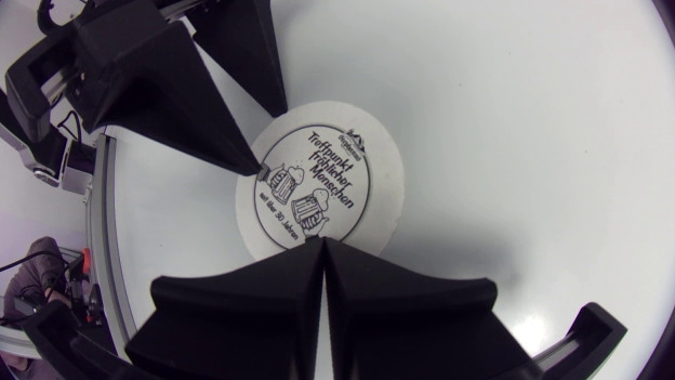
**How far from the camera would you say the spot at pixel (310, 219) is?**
122mm.

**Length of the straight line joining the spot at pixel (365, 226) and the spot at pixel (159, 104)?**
102mm.

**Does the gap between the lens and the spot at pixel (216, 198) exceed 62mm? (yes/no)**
Yes.

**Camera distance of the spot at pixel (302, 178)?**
129mm.

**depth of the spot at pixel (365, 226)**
112mm.

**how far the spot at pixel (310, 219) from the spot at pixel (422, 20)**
136mm.

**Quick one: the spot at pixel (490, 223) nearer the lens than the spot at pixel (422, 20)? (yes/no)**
Yes.

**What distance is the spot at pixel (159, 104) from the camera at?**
71mm.

